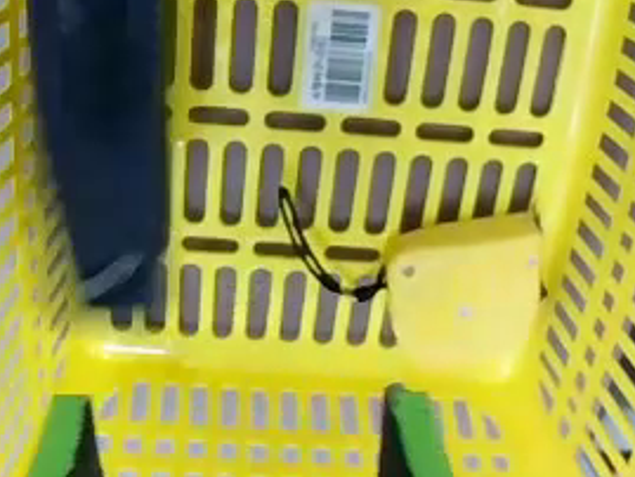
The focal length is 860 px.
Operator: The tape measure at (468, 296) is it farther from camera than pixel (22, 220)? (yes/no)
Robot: Yes
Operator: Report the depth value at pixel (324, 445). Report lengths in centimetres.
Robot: 28.9cm
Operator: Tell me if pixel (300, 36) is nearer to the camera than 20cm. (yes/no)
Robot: No
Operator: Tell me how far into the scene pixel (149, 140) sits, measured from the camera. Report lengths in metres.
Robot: 0.236m
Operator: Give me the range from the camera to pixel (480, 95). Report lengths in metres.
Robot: 0.263m
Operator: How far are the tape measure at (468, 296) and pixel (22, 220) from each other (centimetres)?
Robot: 14.7cm
